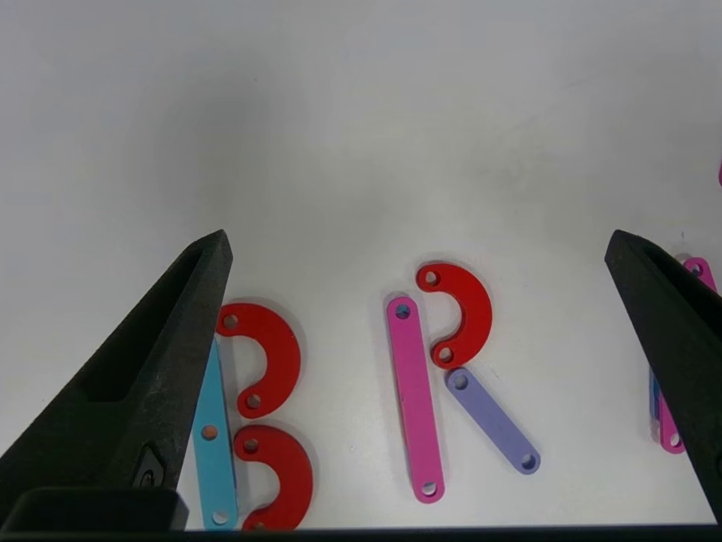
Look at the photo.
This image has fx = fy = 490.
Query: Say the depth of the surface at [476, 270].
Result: Looks like 32.0 centimetres.
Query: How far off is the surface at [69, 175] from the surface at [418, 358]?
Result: About 24.2 centimetres, straight-line.
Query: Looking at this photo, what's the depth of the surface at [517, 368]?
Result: I'd say 32.1 centimetres.
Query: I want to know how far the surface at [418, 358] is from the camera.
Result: Somewhere near 30.5 centimetres.
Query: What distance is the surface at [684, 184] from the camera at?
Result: About 33.7 centimetres from the camera.
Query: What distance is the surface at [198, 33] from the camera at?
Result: Roughly 31.3 centimetres.
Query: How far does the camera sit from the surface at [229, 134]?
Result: It's 31.1 centimetres away.
